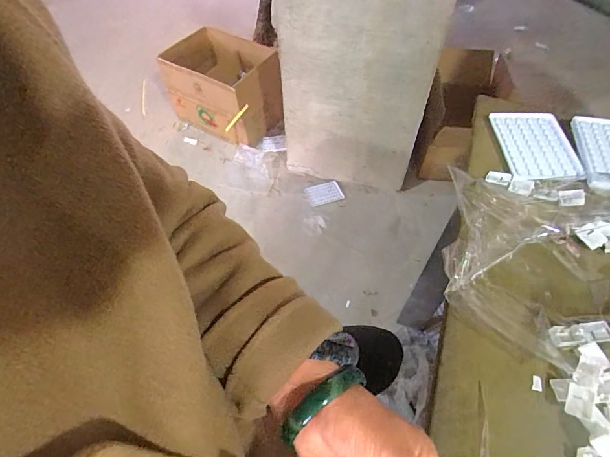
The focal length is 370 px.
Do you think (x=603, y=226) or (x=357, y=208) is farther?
(x=357, y=208)

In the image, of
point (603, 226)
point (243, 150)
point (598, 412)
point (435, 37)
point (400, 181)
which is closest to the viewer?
point (598, 412)

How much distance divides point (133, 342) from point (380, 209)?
3.997ft

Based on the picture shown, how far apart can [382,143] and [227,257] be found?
1025 millimetres

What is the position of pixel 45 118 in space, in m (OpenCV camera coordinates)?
(-0.110, -0.047, 0.156)

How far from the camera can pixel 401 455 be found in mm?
218

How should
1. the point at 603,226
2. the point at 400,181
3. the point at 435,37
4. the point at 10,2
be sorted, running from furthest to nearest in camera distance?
1. the point at 400,181
2. the point at 435,37
3. the point at 603,226
4. the point at 10,2

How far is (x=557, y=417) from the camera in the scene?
0.326 meters

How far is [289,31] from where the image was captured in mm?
958

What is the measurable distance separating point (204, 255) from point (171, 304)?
102mm

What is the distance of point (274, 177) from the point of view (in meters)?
1.393

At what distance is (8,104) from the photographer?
0.145 meters

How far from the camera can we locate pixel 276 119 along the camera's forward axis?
4.750ft

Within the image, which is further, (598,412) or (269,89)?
(269,89)

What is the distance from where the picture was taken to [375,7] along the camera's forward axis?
2.884 ft

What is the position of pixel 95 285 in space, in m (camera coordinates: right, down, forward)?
(-0.097, 0.026, 0.171)

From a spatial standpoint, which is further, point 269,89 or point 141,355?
point 269,89

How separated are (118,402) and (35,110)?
13.6 cm

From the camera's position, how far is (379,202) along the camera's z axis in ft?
4.420

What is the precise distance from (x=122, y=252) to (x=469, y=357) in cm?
33.0

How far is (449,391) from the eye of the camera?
13.66 inches

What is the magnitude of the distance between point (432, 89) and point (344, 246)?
55.5 centimetres

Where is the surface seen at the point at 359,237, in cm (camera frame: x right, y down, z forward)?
(18.8, 3.0, 128.4)
